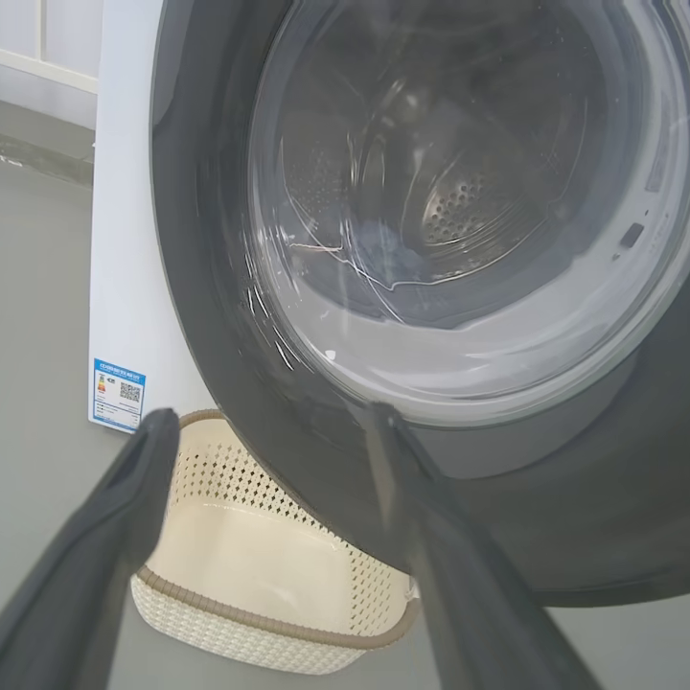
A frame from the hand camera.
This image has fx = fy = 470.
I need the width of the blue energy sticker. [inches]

2.5 in

